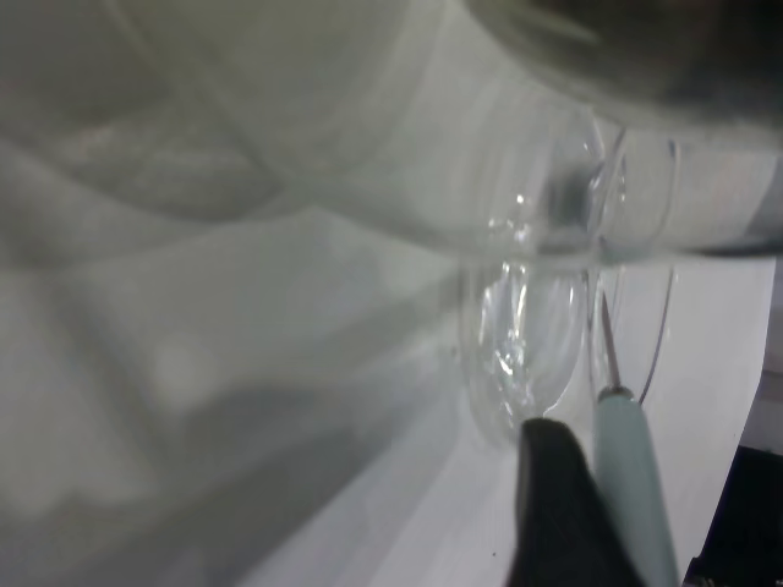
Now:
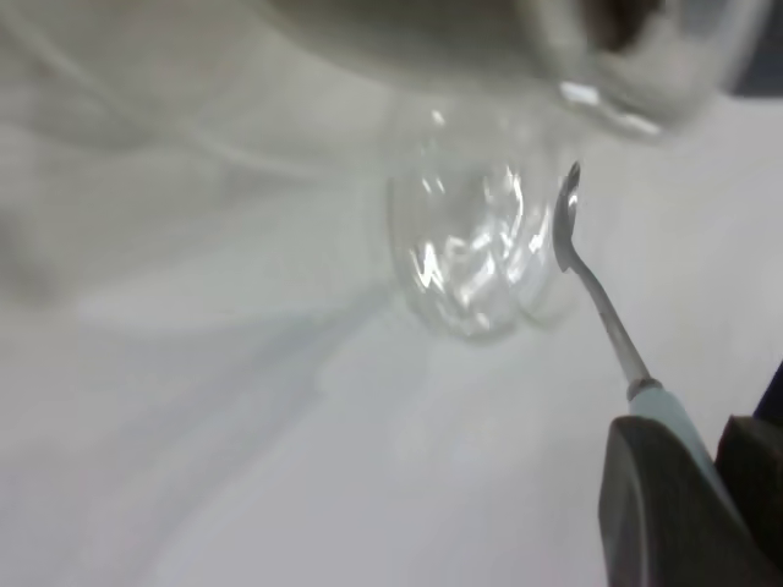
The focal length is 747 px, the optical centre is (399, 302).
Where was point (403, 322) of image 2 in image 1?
[463, 423]
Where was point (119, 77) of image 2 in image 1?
[209, 122]
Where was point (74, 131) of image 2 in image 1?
[153, 190]
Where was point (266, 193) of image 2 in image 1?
[348, 273]
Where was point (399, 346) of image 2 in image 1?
[459, 453]
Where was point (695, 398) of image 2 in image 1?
[684, 487]
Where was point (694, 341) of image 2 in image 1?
[685, 428]
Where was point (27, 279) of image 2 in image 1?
[79, 393]
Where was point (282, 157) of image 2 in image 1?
[366, 229]
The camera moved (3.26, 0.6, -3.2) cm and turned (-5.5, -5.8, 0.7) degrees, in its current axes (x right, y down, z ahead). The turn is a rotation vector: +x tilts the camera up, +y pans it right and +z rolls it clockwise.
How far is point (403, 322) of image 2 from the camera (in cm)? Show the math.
Match in image 1: (463, 423)
Lens distortion: small
With the camera's turn undone = (463, 423) rotated by (5.5, 5.8, -0.7) degrees = (540, 350)
Shift in x = 540 − 403 = 137 px
Pixels from centre = 540 − 399 = 141 px
Depth = (focal length × move right − pixels from centre × move ahead) / shift = (747 × 3.26 − 141 × (-3.2)) / 137 = (2435.22 − (-451.2)) / 137 = 2886.42 / 137 = 21.1 cm
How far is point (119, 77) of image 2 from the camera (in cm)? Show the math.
Match in image 1: (209, 122)
Lens distortion: small
With the camera's turn undone = (209, 122) rotated by (5.5, 5.8, -0.7) degrees = (281, 51)
Shift in x = 281 − 119 = 162 px
Pixels from centre = 281 − 399 = -118 px
Depth = (focal length × move right − pixels from centre × move ahead) / shift = (747 × 3.26 − (-118) × (-3.2)) / 162 = (2435.22 − 377.6) / 162 = 2057.62 / 162 = 12.7 cm
